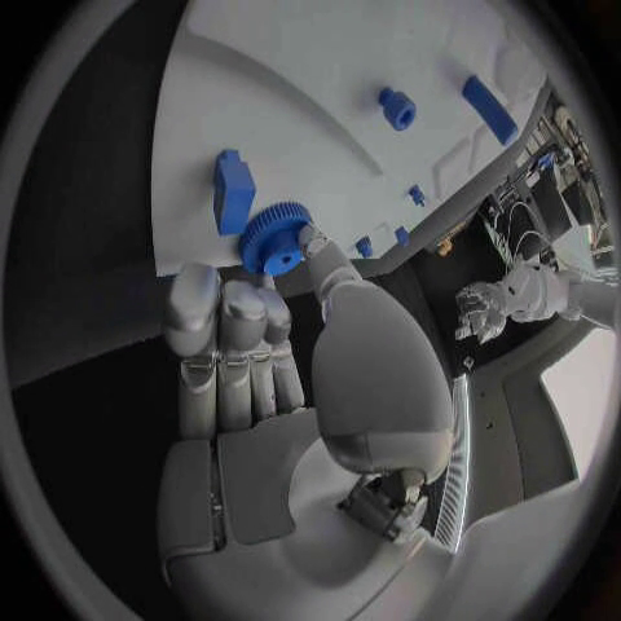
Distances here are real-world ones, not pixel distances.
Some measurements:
- What is the Euclidean distance between the point at <300, 180> and the point at <365, 154>? Use a full sentence.
- The segment joining the point at <300, 180> and the point at <365, 154> has a length of 4.8 centimeters.
- What is the Euclidean distance between the point at <278, 230> and the point at <406, 206>? Use a full sentence.
- The segment joining the point at <278, 230> and the point at <406, 206> has a length of 18.7 centimeters.
- What is the Euclidean distance between the point at <294, 145> and the point at <375, 180>? Use a full sentence.
- The segment joining the point at <294, 145> and the point at <375, 180> has a length of 8.6 centimeters.
- Please tell me the depth of the point at <300, 180> as seen from the camera. Use a full sentence.
- In camera coordinates, the point at <300, 180> has a depth of 9.8 centimeters.
- Which object has the greater depth, the point at <365, 154> or the point at <375, 180>? Use a full sentence.
- Of the two, the point at <365, 154> and the point at <375, 180>, the farther is the point at <375, 180>.
- Say the depth of the point at <452, 203>. Use a full sentence.
- Relative to the camera, the point at <452, 203> sits at a depth of 28.8 centimeters.
- From where this photo was taken, how far away is the point at <406, 206>? Use a full sentence.
- From the lens, the point at <406, 206> is about 19.4 centimeters away.
